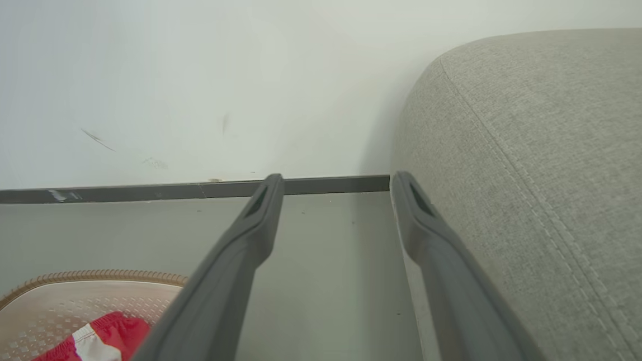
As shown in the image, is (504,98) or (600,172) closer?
(600,172)

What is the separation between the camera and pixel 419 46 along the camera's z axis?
1.175 feet

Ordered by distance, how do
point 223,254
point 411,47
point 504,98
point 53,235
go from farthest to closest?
point 53,235 → point 411,47 → point 504,98 → point 223,254

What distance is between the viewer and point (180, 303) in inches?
2.44

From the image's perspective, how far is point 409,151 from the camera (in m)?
0.299

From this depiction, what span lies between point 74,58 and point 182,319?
0.510m

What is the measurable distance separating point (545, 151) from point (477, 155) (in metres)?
0.040

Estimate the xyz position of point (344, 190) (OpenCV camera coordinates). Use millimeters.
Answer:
(50, 20, 580)

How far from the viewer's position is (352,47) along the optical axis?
365 millimetres

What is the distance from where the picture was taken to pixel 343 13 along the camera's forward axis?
335 mm

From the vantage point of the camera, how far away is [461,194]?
0.198 m

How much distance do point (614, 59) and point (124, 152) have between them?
68.1cm

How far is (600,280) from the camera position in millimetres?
115

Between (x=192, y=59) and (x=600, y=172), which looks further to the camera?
(x=192, y=59)

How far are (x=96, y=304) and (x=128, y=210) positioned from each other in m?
0.277

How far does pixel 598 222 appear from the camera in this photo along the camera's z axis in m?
0.125

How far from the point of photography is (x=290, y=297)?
444mm

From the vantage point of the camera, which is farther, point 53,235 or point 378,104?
point 53,235

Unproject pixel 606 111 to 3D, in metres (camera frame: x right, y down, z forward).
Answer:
(0.172, -0.041, 0.157)

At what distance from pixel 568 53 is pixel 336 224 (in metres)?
0.408

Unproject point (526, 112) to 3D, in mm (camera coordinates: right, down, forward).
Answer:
(140, -46, 182)

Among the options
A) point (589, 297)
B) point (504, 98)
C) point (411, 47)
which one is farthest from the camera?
point (411, 47)

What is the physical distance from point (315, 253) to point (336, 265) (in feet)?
0.143
